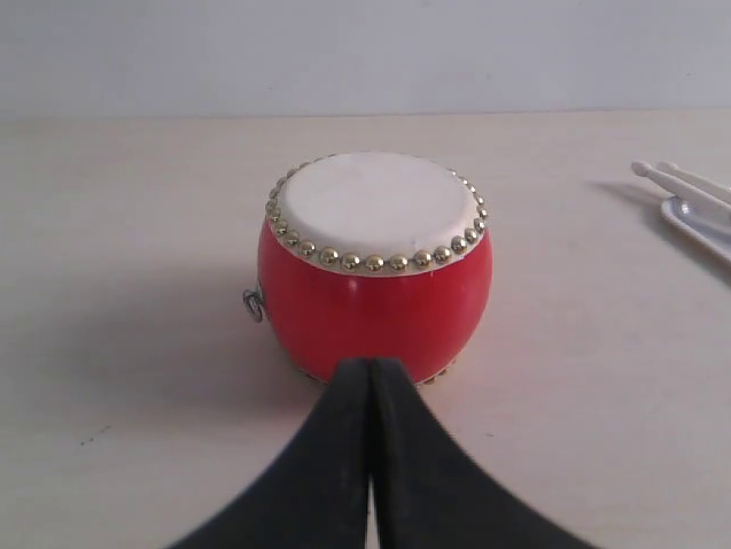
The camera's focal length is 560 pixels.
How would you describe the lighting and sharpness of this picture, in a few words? Soft, slightly dim, a little blurry
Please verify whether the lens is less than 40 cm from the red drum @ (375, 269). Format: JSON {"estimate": true}
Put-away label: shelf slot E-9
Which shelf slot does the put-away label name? Slot E-9
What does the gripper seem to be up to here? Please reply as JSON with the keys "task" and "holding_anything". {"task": "possibly approaching a drum on a table", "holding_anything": "not clear"}
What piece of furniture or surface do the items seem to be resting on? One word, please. Table
